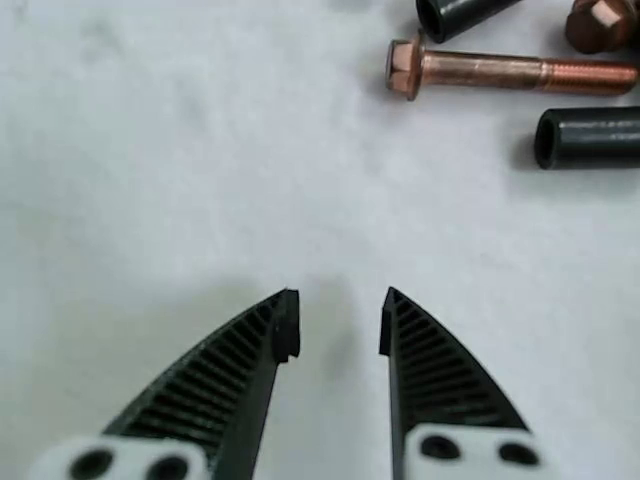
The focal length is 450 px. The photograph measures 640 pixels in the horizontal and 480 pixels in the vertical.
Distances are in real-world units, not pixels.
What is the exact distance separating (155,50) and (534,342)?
156 mm

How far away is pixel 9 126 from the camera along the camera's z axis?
160 mm

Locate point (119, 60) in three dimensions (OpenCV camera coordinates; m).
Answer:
(-0.071, -0.063, 0.159)

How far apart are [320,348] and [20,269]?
4.12 inches

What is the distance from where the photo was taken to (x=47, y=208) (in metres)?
0.15

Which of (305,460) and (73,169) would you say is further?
(73,169)

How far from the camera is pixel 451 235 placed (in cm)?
13.9

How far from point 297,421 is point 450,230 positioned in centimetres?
7.5

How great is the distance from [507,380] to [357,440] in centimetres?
4.7

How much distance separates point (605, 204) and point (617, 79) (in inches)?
1.44

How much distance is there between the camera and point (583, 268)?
0.13 metres

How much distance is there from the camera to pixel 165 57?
0.16 m

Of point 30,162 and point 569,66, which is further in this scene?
point 30,162

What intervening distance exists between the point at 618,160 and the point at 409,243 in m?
0.06

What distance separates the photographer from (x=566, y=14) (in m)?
0.15

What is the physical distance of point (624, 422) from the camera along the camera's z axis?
0.417 ft

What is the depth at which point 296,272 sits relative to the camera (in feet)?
0.47

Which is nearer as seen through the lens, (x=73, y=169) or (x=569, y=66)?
(x=569, y=66)

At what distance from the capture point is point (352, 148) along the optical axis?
146 mm

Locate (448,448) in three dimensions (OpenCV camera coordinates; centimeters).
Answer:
(2.1, 3.5, 7.5)

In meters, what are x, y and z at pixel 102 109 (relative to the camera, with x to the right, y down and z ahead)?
(-0.076, -0.045, 0.157)
